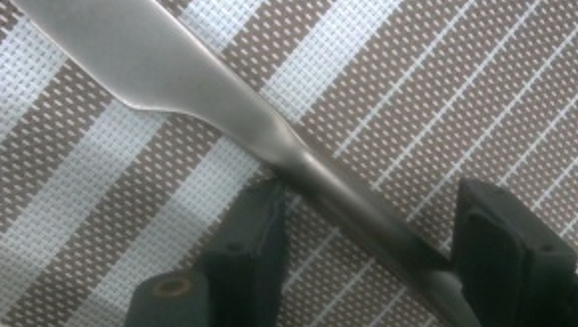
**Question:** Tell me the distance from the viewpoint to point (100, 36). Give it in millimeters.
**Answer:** around 97 millimeters

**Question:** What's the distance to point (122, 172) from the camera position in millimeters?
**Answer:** around 106 millimeters

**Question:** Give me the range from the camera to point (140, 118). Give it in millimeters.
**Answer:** around 103 millimeters

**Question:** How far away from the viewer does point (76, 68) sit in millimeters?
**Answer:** around 98 millimeters

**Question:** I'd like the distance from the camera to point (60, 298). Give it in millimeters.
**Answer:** around 111 millimeters

